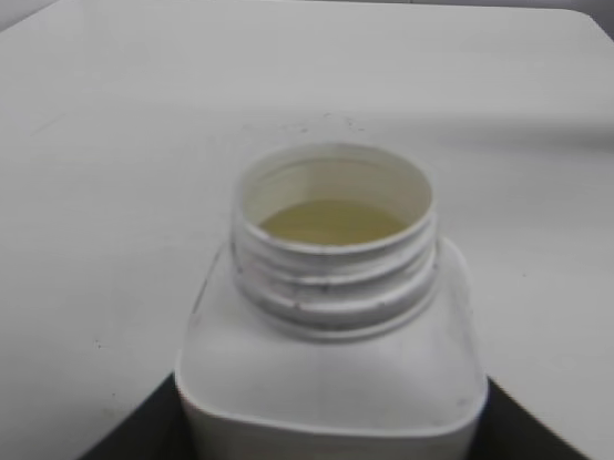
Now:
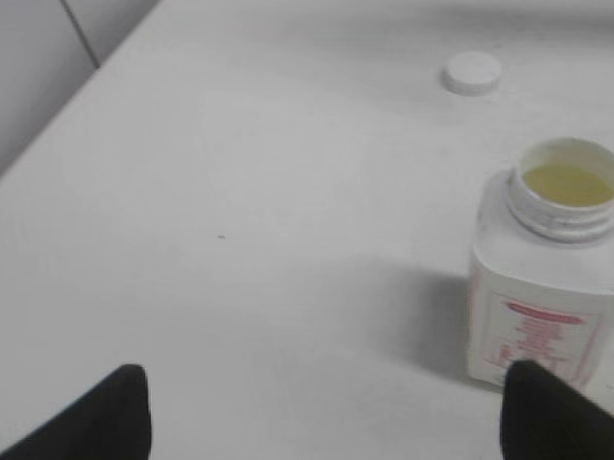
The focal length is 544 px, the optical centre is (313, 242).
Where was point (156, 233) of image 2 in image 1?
out of view
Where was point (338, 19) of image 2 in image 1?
[101, 108]
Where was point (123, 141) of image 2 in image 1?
out of view
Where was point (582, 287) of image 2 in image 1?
[381, 425]
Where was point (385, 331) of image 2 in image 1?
out of view
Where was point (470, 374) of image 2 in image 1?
out of view
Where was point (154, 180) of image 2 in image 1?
out of view
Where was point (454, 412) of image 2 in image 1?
out of view
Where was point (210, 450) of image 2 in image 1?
out of view
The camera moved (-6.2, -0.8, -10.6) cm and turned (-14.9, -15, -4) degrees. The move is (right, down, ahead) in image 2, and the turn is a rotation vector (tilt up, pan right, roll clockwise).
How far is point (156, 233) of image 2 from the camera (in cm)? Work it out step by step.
Same point in image 1: out of view, so can't triangulate
Depth by eye ≈ 35.7 cm
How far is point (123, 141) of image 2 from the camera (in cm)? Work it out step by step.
Same point in image 1: out of view, so can't triangulate
Depth by eye ≈ 41.8 cm
